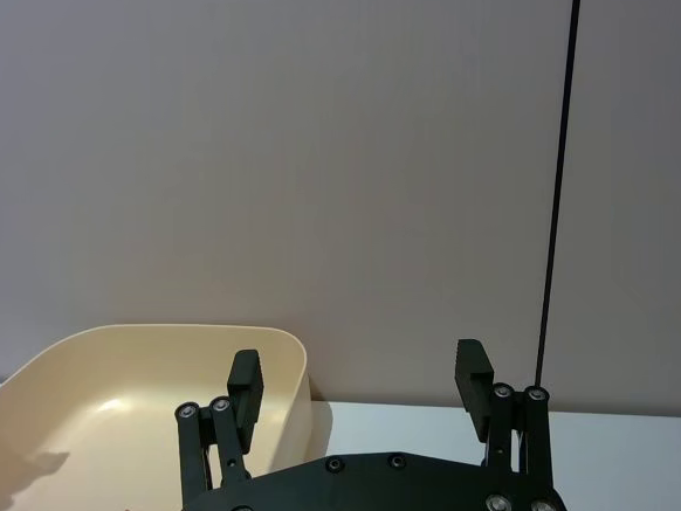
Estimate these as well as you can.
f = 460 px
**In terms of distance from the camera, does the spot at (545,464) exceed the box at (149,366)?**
No

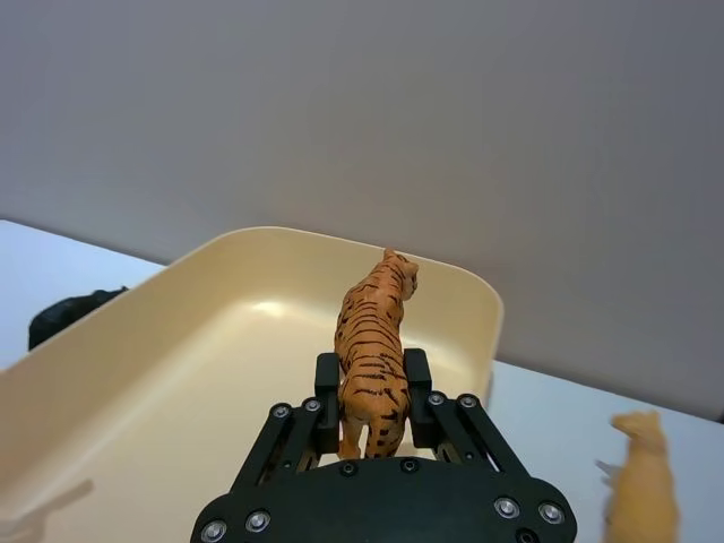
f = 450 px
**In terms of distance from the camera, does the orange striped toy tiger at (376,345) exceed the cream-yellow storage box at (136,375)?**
No

